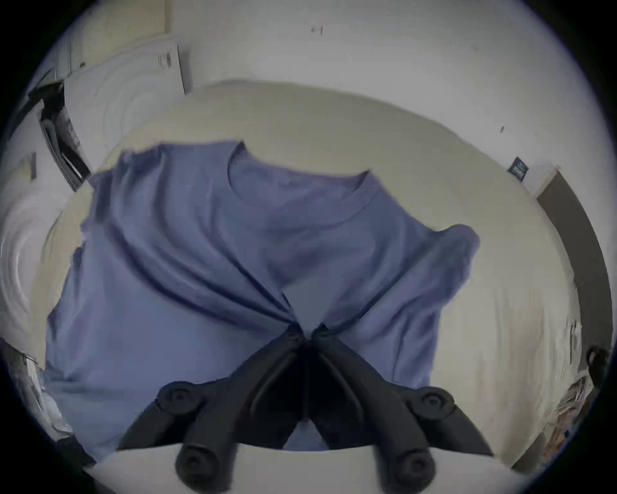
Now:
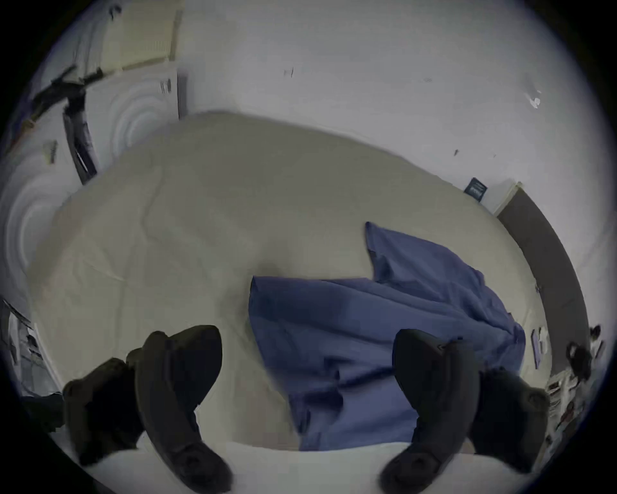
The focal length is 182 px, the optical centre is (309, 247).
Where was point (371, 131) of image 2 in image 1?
[416, 99]
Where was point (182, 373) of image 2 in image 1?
on the gripper
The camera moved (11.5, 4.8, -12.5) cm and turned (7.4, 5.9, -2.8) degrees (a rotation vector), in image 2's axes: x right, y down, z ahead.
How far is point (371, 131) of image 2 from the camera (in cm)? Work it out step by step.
Same point in image 1: (416, 99)
Lens distortion: too large to triangulate
Estimated depth ~ 76.3 cm
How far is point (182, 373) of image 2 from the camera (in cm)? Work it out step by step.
Same point in image 1: it moves with the camera, so can't triangulate
Estimated depth ~ 4.8 cm
